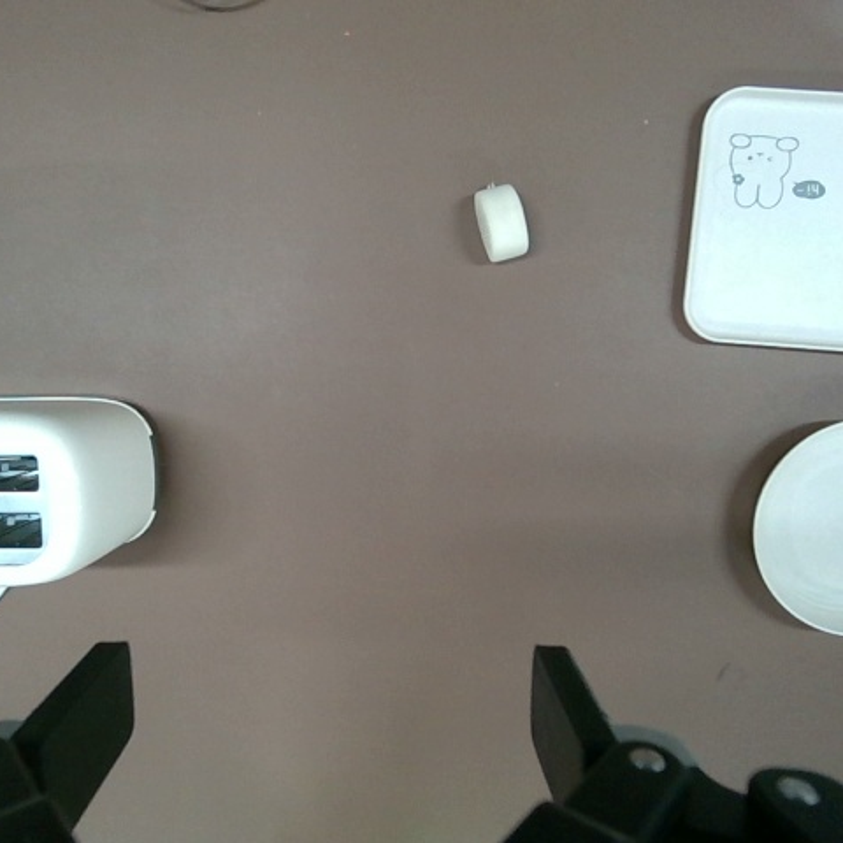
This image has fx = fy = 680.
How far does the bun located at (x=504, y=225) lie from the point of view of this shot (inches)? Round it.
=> Approximately 22 in.
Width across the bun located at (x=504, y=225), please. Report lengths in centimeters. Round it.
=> Somewhere near 4 cm.
